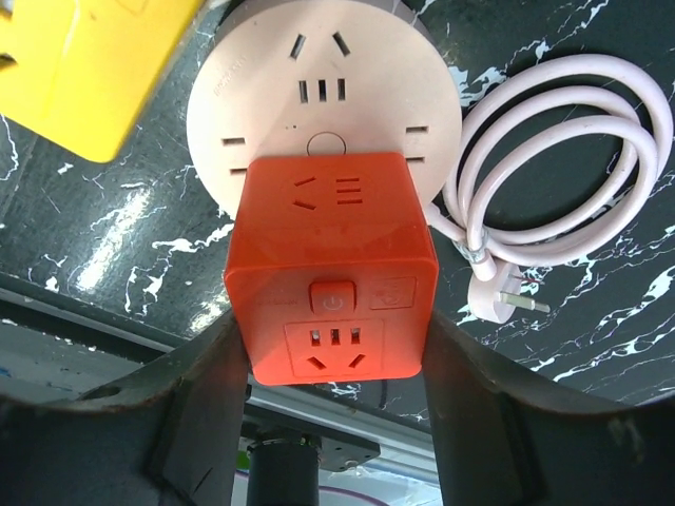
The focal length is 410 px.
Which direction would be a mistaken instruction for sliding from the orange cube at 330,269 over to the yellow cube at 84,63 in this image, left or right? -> right
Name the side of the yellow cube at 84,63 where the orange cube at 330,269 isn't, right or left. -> left
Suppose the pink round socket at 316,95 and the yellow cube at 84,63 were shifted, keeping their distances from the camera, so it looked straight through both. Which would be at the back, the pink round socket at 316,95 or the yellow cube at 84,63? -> the pink round socket
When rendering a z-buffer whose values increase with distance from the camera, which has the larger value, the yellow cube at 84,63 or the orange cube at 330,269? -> the orange cube
